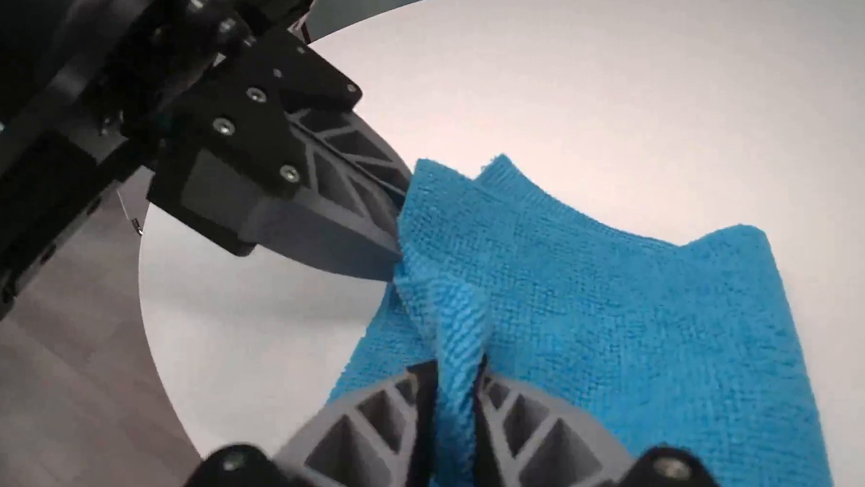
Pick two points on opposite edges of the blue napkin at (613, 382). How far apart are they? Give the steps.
Actual size ≈ 12.7 cm
Endpoints: (355, 349), (816, 409)
Apparent size = √((816 − 355)² + (409 − 349)²) = 465 px
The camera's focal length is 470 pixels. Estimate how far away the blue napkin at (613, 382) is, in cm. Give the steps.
Depth = focal length × actual size / apparent size = 470 × 12.7 / 465 = 12.8 cm
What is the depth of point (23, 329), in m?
1.40
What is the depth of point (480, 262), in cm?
15.3
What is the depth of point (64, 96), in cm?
8.0
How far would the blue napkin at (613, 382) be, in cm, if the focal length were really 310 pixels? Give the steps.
Depth = focal length × actual size / apparent size = 310 × 12.7 / 465 = 8.5 cm
